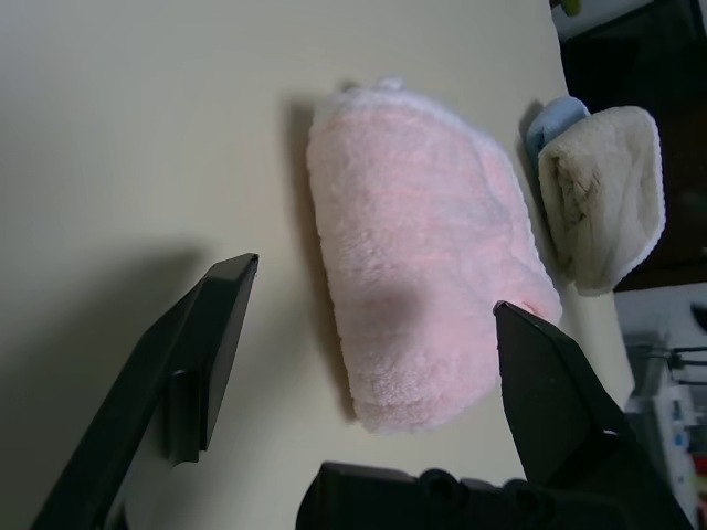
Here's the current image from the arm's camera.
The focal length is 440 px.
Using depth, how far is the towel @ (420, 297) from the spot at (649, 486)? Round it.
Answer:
The segment joining the towel @ (420, 297) and the spot at (649, 486) has a length of 10 centimeters.
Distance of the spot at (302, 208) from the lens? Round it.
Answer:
From the lens, the spot at (302, 208) is about 18 centimeters away.
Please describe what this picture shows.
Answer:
A dark gripper is positioned around a fluffy pink cloth on a pale surface, with cream and light blue cloths near the edge.
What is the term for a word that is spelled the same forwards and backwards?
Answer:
Such a word is called a palindrome.
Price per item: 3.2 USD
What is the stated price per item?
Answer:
3.2 USD
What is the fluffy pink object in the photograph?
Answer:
A folded or rolled towel
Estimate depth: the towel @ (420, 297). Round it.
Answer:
From the viewpoint of this photo, the towel @ (420, 297) is 17 centimeters away.
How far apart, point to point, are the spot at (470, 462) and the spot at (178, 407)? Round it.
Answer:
The spot at (470, 462) and the spot at (178, 407) are 20 centimeters apart.
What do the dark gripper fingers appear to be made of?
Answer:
Black plastic
